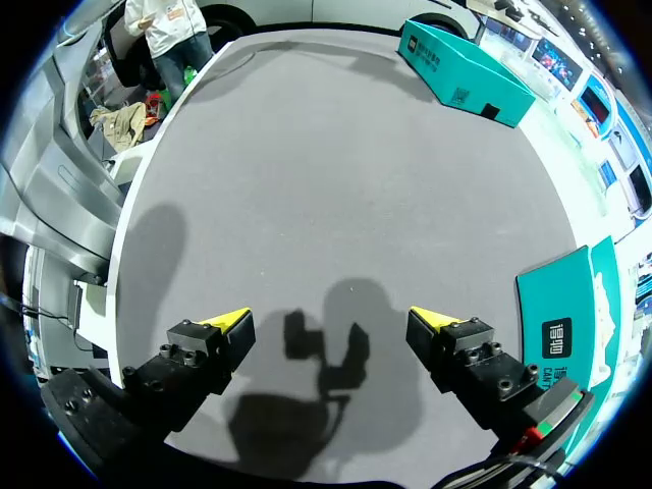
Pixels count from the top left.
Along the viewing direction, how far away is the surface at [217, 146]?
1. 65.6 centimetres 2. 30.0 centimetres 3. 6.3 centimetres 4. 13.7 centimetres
2
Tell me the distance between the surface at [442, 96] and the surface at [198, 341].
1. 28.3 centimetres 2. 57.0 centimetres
2
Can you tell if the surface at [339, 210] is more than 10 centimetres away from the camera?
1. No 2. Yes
2
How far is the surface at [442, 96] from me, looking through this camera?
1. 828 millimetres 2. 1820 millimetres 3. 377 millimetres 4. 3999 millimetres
3
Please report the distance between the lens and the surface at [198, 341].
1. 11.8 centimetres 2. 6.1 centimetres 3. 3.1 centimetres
2
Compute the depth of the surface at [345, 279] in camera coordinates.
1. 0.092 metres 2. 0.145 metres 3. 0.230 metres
3
